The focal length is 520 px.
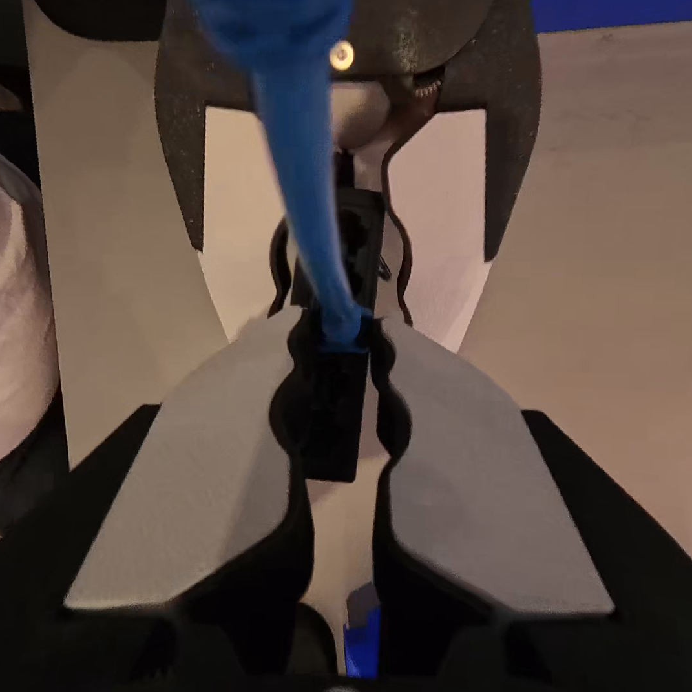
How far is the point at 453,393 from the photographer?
9.7cm

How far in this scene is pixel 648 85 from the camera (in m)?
0.37

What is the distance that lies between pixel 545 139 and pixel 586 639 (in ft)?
1.25

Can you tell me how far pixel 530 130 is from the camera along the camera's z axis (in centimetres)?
13.8

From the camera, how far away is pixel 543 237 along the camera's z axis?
1.243 feet

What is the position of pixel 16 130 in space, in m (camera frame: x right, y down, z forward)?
(-0.337, -0.219, 0.538)

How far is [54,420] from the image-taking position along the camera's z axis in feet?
1.68

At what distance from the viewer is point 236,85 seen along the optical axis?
0.14 meters

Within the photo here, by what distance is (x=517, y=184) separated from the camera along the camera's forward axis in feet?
0.47

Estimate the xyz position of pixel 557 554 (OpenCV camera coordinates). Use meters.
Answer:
(0.028, 0.028, 0.068)

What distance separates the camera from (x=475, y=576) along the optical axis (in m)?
0.07

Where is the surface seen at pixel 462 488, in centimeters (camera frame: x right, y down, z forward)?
(1.7, 2.2, 7.8)

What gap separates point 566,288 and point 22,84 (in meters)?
0.61

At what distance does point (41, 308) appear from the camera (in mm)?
431
